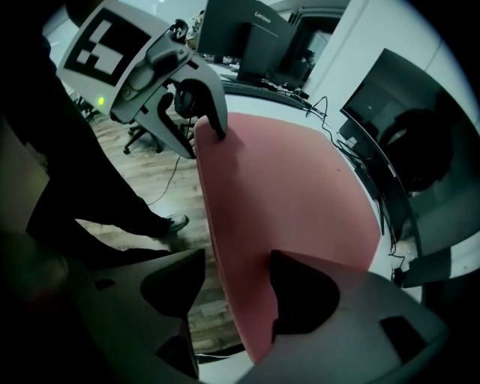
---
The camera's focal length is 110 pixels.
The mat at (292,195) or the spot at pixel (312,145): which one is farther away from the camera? Farther: the spot at pixel (312,145)
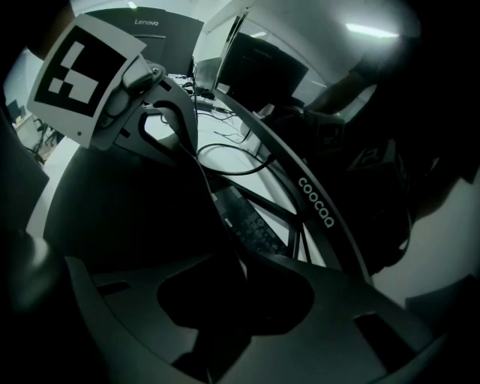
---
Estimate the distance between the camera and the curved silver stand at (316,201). Maybe 0.07 meters.
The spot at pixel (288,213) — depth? Its depth is about 0.18 meters.
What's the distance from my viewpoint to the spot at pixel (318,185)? The depth is 0.07 meters.
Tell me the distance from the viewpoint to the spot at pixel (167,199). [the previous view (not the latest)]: Estimated at 0.83 meters.
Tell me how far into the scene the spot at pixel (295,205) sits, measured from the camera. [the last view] Roughly 0.21 meters from the viewpoint.
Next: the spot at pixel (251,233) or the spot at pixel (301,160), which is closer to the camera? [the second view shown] It looks like the spot at pixel (301,160) is nearer.
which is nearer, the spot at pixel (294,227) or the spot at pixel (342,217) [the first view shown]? Closer: the spot at pixel (294,227)
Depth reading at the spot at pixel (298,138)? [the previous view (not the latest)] About 0.23 meters.
